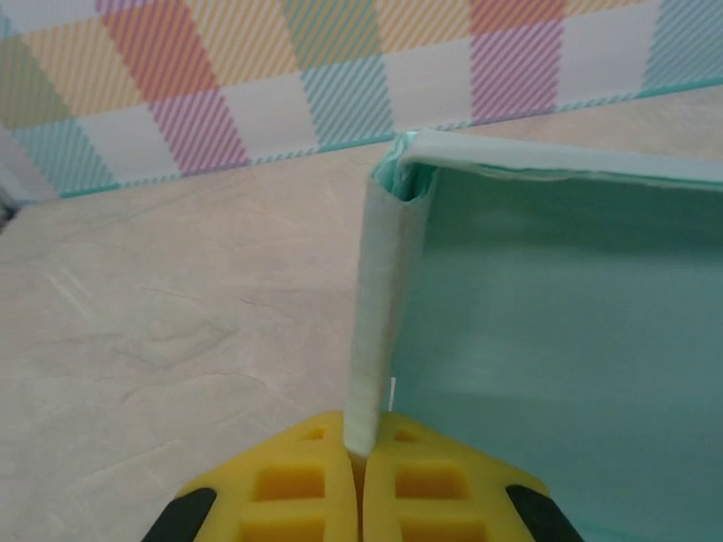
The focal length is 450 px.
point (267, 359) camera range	300 mm
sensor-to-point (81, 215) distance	493 mm
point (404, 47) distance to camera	440 mm
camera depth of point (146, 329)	344 mm
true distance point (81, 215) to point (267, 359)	337 mm
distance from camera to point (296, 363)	292 mm
